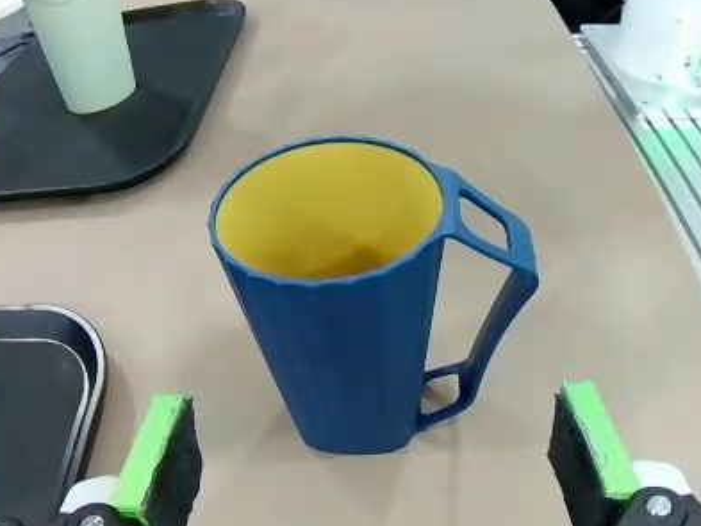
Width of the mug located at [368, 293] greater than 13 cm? No.
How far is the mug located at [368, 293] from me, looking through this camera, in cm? 18.6 cm.
